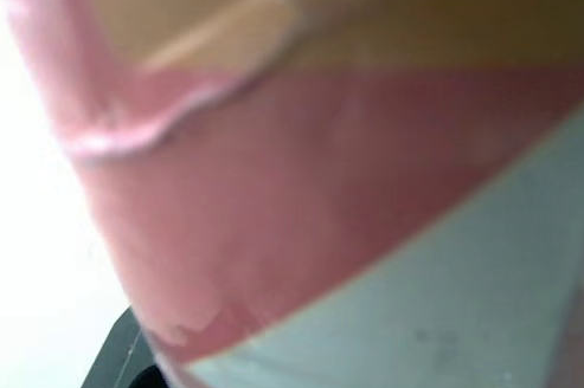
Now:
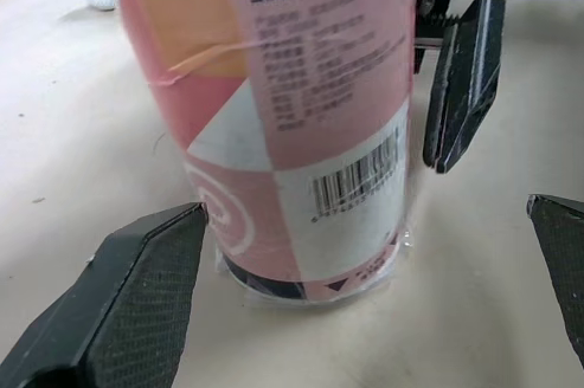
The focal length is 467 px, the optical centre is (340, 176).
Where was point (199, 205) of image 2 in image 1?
moved
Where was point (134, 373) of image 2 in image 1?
on the gripper
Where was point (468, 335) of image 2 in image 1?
out of view
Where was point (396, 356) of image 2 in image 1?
out of view
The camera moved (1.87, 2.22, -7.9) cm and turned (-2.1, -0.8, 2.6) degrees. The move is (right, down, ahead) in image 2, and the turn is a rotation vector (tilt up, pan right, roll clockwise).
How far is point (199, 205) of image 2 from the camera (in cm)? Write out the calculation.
Match in image 1: it moved, so can't triangulate
Estimated depth ≈ 10.0 cm
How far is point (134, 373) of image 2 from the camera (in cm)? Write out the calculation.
Match in image 1: it moves with the camera, so can't triangulate
Estimated depth ≈ 6.6 cm
